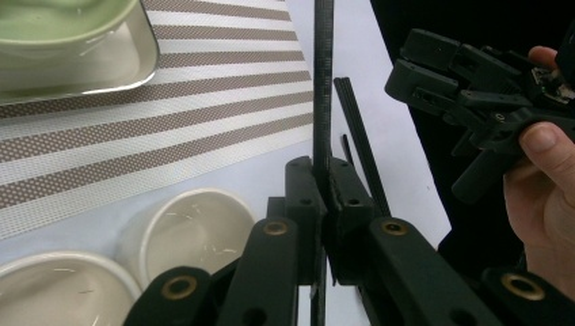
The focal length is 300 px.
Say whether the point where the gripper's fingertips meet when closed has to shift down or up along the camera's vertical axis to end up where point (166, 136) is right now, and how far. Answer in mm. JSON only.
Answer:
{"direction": "up", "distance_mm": 26}

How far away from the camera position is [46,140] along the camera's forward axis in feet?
0.534

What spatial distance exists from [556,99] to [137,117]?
270 mm

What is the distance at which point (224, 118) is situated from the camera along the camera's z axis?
24.0 centimetres

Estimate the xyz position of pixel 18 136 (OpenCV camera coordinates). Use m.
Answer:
(-0.144, -0.014, 0.156)

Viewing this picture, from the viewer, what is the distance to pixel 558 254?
226 mm

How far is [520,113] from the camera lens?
0.174 m

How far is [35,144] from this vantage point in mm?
159

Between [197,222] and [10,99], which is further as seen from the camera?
[197,222]

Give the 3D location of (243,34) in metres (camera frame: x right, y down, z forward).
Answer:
(-0.041, -0.118, 0.271)

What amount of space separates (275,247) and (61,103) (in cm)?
17.6

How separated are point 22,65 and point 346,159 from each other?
0.275m

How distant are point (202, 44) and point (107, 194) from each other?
139 millimetres

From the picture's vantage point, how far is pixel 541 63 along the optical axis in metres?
0.222

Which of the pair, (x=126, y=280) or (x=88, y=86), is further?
(x=88, y=86)

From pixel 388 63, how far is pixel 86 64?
391 millimetres

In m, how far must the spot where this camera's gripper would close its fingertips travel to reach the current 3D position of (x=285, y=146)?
0.166

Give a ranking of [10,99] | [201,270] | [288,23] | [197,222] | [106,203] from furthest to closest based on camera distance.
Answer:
[288,23] > [197,222] > [106,203] > [10,99] > [201,270]

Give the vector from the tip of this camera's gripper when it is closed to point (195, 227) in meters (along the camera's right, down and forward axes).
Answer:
(-0.072, 0.036, 0.085)

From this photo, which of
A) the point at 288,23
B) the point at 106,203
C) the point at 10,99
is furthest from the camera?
the point at 288,23

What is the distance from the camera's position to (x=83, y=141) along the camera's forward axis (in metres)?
0.174

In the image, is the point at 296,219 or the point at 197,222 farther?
the point at 197,222

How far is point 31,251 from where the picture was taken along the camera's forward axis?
15.0 cm

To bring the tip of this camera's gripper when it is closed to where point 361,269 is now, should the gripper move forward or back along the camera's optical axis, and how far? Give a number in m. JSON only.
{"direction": "back", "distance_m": 0.033}

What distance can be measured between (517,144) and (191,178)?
0.221m

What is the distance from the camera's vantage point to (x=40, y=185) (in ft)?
0.515

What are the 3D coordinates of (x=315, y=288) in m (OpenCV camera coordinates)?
(0.009, 0.040, 0.093)
